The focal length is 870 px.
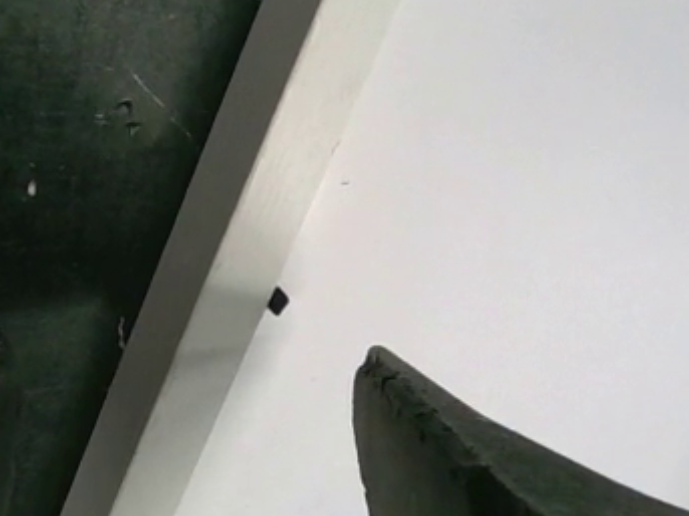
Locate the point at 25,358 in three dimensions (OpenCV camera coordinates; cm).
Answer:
(-5.5, 1.7, 14.4)

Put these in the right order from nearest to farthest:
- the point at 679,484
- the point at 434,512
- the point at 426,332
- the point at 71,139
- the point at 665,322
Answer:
1. the point at 434,512
2. the point at 71,139
3. the point at 426,332
4. the point at 665,322
5. the point at 679,484

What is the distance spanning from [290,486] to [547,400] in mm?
87

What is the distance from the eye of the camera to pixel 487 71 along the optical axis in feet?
0.579

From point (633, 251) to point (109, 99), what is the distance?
0.517 ft

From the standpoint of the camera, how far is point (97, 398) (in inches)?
6.22

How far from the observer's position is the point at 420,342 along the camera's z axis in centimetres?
20.2

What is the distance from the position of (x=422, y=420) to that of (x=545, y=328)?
0.130m

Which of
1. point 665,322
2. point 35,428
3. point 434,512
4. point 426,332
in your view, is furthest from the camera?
point 665,322

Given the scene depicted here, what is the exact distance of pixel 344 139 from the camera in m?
0.161

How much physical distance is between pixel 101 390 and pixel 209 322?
0.089 ft

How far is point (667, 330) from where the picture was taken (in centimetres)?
27.5

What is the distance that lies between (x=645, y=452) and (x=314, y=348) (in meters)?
0.172

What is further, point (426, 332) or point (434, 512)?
point (426, 332)

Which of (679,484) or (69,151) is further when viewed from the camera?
(679,484)

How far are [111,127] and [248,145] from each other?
0.88 inches

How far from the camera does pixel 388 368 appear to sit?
0.130m

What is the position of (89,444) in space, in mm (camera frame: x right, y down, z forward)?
(-49, 36, 160)

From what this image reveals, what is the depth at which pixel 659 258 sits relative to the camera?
25.2 centimetres

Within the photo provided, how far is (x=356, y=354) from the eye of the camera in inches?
7.43

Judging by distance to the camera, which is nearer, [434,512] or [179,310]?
[434,512]

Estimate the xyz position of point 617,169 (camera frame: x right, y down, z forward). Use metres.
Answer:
(0.063, -0.021, 0.219)

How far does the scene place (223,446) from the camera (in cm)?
17.5
